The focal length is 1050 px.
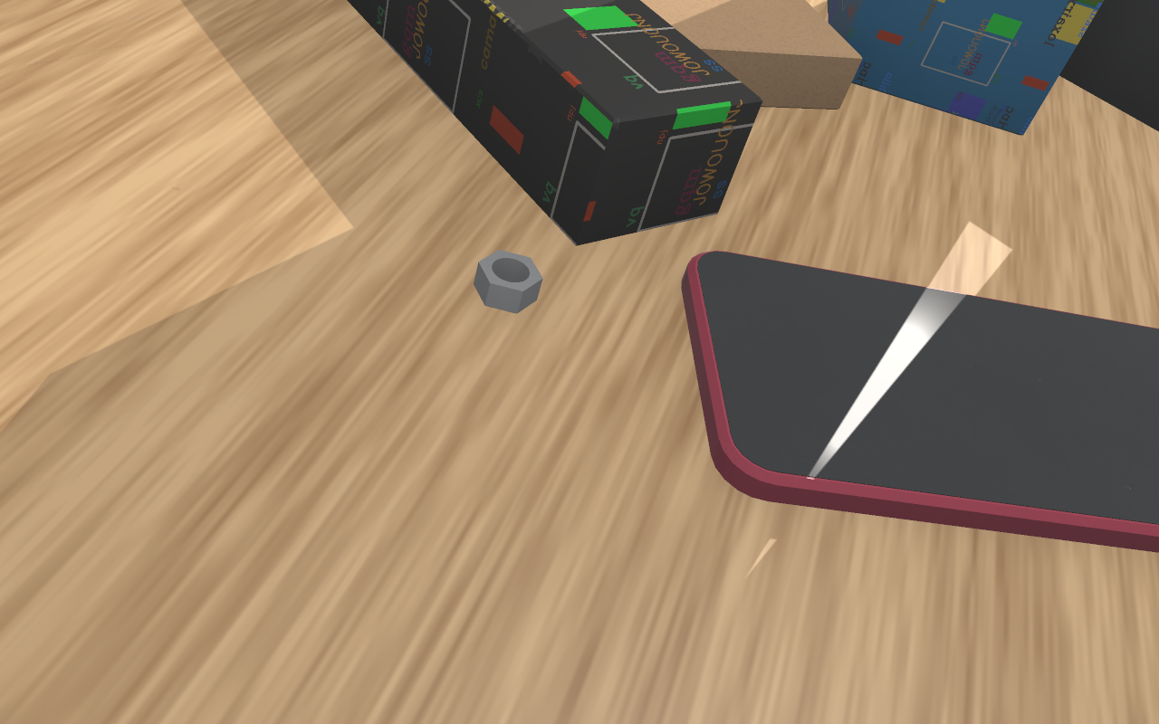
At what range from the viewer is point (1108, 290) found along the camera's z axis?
308mm

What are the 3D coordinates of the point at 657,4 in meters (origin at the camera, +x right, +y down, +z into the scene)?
(0.025, -0.112, 0.330)

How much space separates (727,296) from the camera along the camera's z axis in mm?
245

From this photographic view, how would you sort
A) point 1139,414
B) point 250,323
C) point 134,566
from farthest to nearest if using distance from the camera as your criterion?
point 1139,414
point 250,323
point 134,566

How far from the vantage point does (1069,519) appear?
218 millimetres

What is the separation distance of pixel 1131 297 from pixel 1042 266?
1.07 inches

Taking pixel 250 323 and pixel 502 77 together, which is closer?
pixel 250 323

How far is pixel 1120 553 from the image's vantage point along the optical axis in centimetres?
22.5

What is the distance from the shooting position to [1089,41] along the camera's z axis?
414mm

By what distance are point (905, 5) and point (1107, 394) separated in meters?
0.16

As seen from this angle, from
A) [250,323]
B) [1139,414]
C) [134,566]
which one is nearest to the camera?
[134,566]

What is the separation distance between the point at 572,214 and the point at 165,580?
130 millimetres

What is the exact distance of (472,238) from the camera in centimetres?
25.1

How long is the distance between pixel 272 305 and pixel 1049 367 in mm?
182

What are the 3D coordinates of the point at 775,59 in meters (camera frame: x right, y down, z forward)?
(0.061, -0.094, 0.327)

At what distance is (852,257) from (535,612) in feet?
0.50

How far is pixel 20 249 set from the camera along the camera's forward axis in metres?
0.21

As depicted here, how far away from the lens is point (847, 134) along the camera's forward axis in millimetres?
341

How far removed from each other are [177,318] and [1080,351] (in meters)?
0.21

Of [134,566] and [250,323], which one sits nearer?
[134,566]

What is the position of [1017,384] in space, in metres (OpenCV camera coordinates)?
(0.103, 0.005, 0.247)

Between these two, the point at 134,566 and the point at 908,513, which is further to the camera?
the point at 908,513

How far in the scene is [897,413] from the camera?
22.9cm
